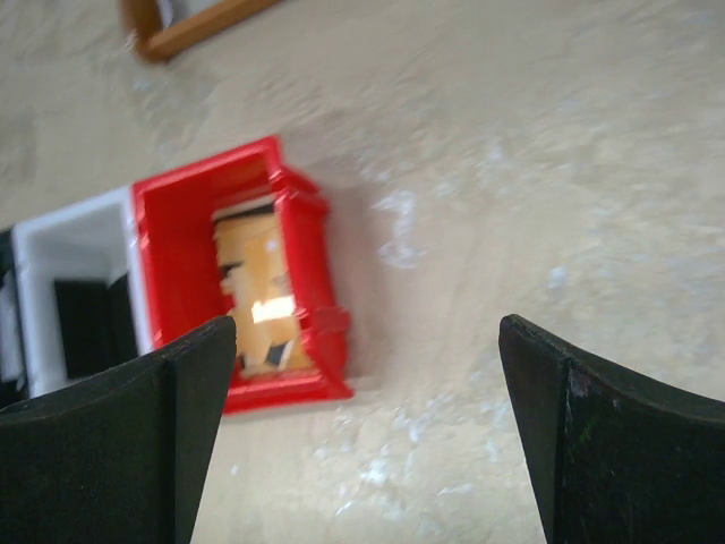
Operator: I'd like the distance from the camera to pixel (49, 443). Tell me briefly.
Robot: 63 millimeters from the camera.
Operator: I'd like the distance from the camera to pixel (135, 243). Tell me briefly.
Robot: 312 millimeters from the camera.
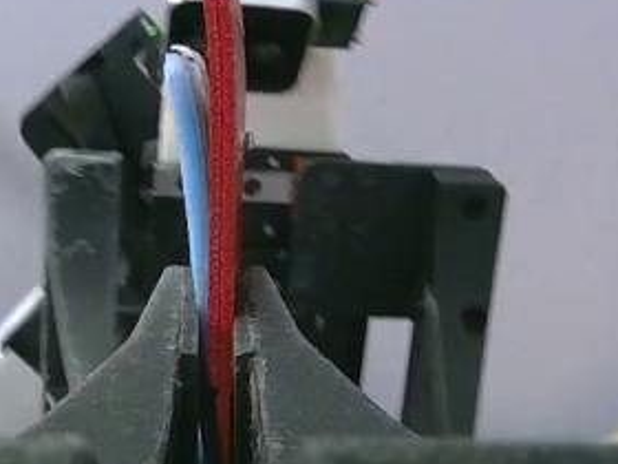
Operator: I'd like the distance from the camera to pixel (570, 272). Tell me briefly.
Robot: 724 millimeters from the camera.
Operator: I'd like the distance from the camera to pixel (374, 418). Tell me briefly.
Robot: 85 millimeters from the camera.
